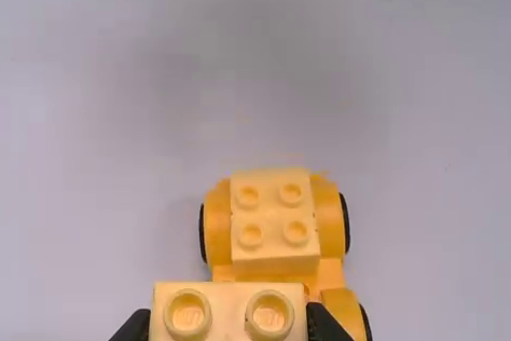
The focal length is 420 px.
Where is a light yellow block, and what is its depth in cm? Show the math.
Position in the image: (274, 234)
Endpoints: (272, 169), (276, 275)
Size in pixels = √((276 - 272)² + (275 - 169)²) = 106 px
True size ≈ 4.2 cm
Distance from the camera = focal length × true size / size in pixels = 420 × 4.2 / 106 = 16.6 cm
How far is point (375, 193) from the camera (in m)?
0.202
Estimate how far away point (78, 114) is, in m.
0.256
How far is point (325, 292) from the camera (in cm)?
15.6
